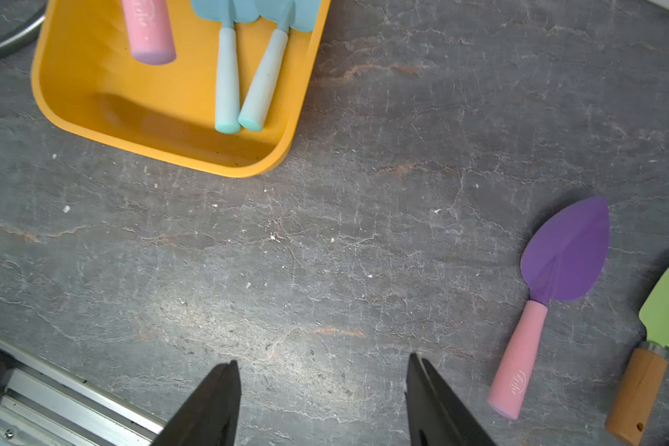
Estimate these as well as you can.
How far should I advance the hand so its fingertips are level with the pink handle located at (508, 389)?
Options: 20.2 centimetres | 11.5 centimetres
11.5 centimetres
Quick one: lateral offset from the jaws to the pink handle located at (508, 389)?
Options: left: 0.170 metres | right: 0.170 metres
right: 0.170 metres
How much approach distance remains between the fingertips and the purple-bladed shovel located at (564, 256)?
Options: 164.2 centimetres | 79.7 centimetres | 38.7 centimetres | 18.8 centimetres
18.8 centimetres
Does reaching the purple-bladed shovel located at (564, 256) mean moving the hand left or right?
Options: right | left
right
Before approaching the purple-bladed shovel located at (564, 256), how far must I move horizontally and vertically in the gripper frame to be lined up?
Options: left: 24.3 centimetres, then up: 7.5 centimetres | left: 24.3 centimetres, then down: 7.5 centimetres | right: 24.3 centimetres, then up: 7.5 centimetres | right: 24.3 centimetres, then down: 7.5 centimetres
right: 24.3 centimetres, then down: 7.5 centimetres
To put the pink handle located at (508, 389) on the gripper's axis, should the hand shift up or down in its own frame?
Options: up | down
down
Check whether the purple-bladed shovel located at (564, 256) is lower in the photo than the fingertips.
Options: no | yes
no
